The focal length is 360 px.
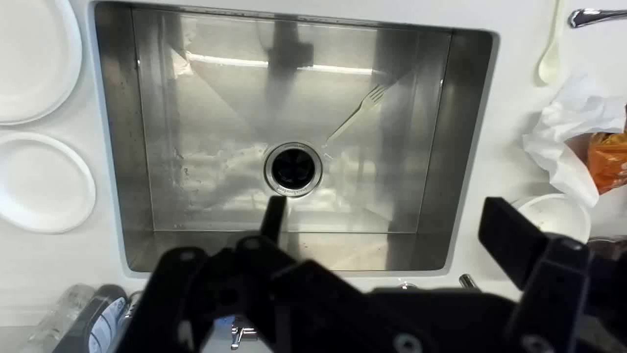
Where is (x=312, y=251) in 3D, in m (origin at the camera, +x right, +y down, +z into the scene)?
(-0.006, 0.153, 0.744)

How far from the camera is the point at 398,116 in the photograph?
71.8 cm

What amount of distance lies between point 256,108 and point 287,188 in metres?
0.176

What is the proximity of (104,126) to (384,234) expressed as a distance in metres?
0.577

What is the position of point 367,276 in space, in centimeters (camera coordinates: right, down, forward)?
(9.2, 17.7, 64.3)

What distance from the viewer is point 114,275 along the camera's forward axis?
0.597 meters

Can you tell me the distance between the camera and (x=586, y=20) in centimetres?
51.4

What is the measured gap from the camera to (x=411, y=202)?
30.83 inches

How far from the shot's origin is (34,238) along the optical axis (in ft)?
1.845

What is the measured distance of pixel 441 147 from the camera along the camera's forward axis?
27.75 inches

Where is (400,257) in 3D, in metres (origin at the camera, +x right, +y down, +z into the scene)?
(0.176, 0.166, 0.747)

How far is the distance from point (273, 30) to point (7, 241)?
54.4 cm

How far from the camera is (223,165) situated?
2.323 ft

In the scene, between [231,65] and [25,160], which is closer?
[25,160]

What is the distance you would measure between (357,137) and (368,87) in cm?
10.0

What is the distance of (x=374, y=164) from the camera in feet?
2.456

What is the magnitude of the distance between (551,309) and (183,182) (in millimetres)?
687

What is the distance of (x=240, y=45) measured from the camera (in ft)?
2.057

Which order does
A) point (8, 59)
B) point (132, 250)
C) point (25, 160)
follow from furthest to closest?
point (132, 250) → point (25, 160) → point (8, 59)

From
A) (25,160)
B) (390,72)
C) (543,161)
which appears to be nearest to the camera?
(25,160)

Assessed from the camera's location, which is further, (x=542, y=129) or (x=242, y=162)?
(x=242, y=162)
